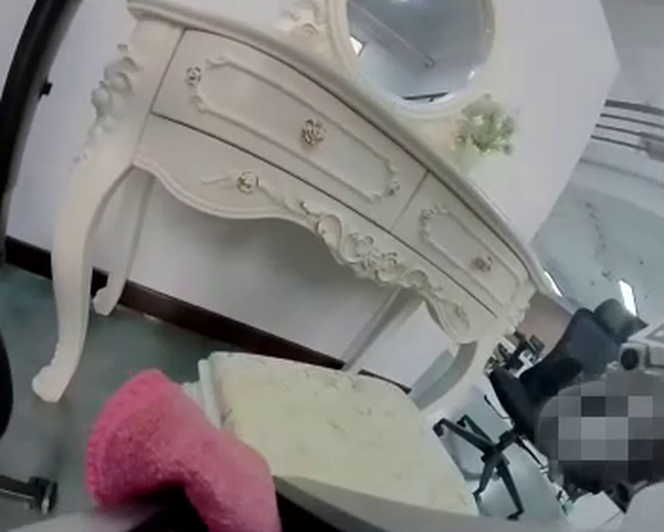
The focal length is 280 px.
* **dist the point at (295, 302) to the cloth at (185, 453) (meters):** 0.970
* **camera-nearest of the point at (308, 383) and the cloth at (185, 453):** cloth at (185, 453)
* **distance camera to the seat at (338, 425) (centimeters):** 26.7
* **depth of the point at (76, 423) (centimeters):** 38.6
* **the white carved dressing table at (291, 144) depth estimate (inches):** 15.2
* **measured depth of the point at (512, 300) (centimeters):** 66.7
